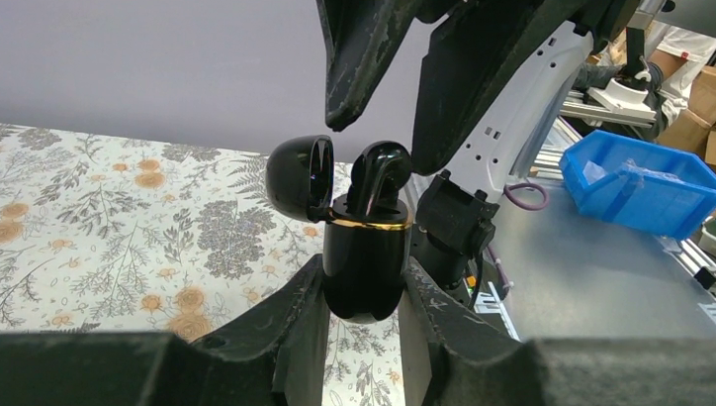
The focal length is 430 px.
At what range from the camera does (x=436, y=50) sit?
15.7cm

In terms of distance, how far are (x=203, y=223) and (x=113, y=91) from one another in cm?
30.3

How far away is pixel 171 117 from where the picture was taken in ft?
2.387

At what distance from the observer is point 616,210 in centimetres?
73.6

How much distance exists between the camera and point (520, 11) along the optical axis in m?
0.128

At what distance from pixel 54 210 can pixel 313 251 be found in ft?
1.082

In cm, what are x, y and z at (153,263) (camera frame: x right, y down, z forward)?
(-24.0, 7.2, 50.3)

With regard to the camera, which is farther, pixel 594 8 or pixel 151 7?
pixel 151 7

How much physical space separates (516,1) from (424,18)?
5.2 centimetres

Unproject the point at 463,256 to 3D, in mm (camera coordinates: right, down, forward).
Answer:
(128, 66, 512)

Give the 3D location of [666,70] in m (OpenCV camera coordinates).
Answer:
(1.033, -0.442, 1.391)

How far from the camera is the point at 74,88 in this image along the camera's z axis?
0.685 metres

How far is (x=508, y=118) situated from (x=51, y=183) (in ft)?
1.948

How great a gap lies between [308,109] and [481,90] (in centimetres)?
64.0

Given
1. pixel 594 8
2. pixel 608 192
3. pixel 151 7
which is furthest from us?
pixel 608 192

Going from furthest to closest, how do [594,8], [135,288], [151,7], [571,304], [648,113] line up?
[648,113]
[151,7]
[571,304]
[135,288]
[594,8]

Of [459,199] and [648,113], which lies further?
[648,113]

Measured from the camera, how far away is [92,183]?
59.9 cm

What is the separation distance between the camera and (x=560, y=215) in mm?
753

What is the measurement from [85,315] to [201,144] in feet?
1.296

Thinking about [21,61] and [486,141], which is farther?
[21,61]

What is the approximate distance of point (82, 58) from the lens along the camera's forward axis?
661mm

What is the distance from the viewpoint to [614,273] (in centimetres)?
64.3
